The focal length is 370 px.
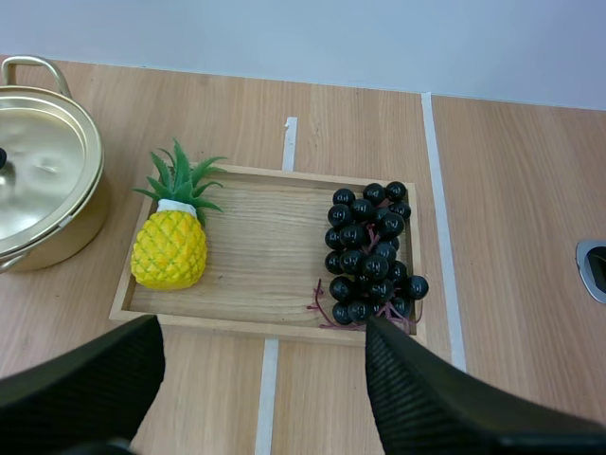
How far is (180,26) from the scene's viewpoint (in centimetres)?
39.2

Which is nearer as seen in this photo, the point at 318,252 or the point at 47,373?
the point at 47,373

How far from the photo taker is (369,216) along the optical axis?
31.6cm

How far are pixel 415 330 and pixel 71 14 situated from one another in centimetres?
47.1

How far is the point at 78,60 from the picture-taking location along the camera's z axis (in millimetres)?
441

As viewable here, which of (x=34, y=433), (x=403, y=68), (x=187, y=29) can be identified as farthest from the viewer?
(x=403, y=68)

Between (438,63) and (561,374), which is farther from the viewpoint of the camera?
(438,63)

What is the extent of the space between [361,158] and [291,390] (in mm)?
246

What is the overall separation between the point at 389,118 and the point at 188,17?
9.65 inches

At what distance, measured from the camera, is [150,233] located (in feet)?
0.934

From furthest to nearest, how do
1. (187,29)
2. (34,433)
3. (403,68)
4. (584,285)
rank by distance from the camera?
(403,68), (187,29), (584,285), (34,433)

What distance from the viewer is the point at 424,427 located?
0.233 feet

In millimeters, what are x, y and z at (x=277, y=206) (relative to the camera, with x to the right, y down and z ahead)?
(-29, -24, 365)

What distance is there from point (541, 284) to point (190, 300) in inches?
13.06

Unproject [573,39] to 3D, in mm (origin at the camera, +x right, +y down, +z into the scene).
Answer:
(278, -200, 381)

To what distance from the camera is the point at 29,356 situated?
0.300 meters

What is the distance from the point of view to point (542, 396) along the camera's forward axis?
31.1cm

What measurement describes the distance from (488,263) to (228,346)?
10.22 inches

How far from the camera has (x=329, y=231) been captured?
0.319 m

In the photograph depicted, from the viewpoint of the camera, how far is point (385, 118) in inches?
17.05

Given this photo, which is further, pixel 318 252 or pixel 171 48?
pixel 171 48

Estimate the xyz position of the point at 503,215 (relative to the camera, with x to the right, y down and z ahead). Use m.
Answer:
(0.207, -0.016, 0.386)

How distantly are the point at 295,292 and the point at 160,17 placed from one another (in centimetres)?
32.1
